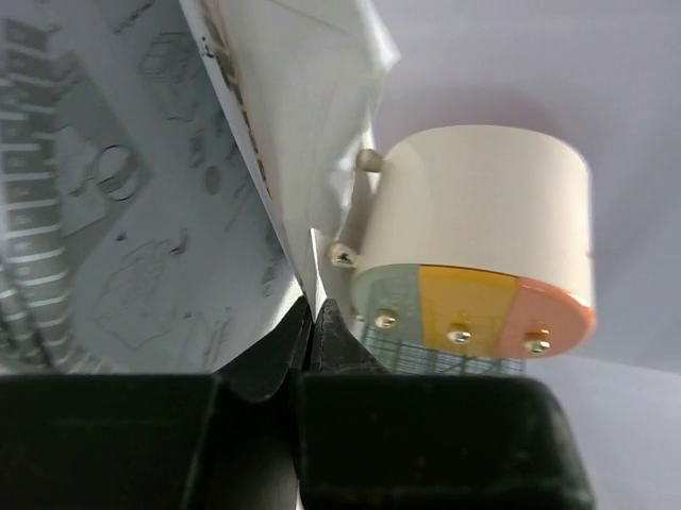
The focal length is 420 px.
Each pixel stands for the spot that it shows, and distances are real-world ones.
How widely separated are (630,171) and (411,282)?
33.1 cm

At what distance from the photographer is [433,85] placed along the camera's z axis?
45.6 centimetres

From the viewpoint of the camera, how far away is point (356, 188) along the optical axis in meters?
0.47

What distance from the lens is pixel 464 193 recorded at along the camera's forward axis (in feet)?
1.27

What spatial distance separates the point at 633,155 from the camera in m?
0.47

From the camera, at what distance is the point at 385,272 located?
38.2cm

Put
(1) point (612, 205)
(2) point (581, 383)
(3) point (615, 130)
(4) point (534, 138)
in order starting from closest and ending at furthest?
(4) point (534, 138) → (3) point (615, 130) → (1) point (612, 205) → (2) point (581, 383)

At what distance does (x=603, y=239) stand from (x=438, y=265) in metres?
0.41

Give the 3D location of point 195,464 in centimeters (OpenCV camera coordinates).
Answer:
(-1.1, 1.7, 3.4)

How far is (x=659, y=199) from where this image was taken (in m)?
0.52

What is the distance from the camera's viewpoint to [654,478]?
2.755ft

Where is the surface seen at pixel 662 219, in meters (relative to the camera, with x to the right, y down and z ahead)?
(0.435, -0.052, 0.545)

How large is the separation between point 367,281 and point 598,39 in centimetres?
30.3

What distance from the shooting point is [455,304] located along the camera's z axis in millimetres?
394

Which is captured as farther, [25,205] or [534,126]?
[534,126]

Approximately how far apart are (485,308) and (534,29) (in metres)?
0.26

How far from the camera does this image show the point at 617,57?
0.38m

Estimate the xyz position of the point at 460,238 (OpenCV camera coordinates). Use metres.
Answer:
(0.110, -0.018, 0.361)

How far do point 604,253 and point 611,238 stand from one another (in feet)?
0.13

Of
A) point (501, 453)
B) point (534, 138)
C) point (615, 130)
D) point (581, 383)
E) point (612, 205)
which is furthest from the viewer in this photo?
point (581, 383)

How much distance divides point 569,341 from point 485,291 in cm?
12.9

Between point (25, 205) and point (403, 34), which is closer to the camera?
point (25, 205)

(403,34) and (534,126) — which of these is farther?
(534,126)
